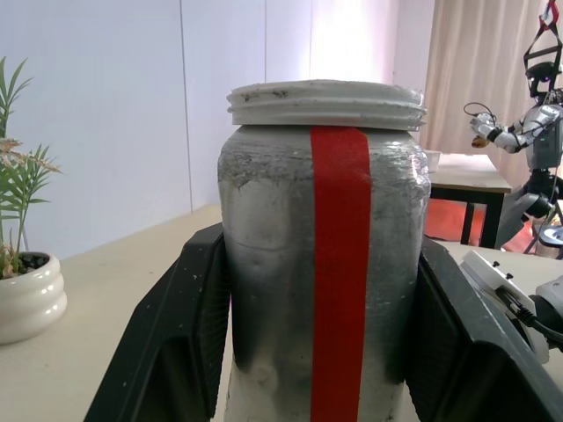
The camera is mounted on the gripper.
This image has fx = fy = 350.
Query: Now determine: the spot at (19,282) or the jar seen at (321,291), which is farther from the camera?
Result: The spot at (19,282)
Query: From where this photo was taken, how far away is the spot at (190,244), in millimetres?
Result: 79 mm
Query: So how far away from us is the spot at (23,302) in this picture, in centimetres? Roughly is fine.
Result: 39 cm
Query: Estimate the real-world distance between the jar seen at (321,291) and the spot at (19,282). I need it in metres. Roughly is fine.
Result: 0.45 m
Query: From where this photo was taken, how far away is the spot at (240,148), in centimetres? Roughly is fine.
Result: 7 cm
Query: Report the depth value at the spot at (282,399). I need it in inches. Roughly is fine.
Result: 3 in
